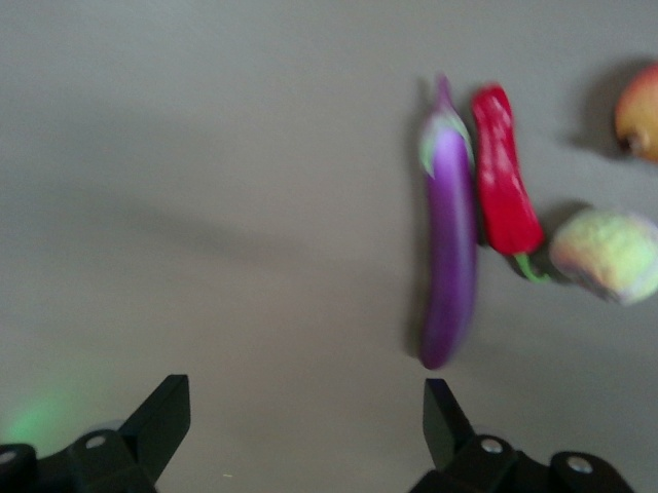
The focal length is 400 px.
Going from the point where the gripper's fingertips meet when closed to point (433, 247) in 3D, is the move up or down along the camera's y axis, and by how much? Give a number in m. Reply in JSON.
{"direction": "up", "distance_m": 0.066}

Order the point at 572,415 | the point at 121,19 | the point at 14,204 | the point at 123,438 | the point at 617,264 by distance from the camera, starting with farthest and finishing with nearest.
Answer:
1. the point at 572,415
2. the point at 14,204
3. the point at 121,19
4. the point at 617,264
5. the point at 123,438

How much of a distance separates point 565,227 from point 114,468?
34.4cm

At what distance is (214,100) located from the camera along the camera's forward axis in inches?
12.91

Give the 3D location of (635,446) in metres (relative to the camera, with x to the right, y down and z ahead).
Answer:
(0.313, 0.201, 0.408)

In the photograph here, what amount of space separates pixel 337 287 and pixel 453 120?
0.17 m

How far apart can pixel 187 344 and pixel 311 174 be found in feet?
0.70

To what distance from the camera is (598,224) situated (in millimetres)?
304

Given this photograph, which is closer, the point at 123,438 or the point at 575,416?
the point at 123,438

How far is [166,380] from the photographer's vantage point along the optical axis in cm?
14.3

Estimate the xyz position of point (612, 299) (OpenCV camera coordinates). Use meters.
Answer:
(0.215, 0.037, 0.304)

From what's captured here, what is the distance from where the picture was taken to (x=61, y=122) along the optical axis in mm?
341

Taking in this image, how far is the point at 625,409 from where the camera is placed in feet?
1.29

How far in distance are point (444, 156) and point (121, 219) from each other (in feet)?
0.95

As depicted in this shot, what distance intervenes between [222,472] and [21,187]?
1.182ft

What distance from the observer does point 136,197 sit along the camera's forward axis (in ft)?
1.17

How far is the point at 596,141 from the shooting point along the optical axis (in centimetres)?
32.1

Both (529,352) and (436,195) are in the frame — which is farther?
(529,352)

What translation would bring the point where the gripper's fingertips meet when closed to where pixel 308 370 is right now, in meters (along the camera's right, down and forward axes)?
(-0.013, 0.058, 0.237)

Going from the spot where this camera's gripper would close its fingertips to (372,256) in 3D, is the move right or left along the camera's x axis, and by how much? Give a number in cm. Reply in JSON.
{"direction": "right", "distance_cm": 4.7}

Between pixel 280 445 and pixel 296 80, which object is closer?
pixel 296 80

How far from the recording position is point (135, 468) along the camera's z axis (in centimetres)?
8.7

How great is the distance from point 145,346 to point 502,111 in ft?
1.28

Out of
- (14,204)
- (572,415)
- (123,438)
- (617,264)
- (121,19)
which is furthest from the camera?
(572,415)

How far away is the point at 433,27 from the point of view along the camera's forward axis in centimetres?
30.3

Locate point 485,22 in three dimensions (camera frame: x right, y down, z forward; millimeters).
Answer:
(117, -174, 300)

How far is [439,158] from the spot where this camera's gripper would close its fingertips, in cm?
21.1
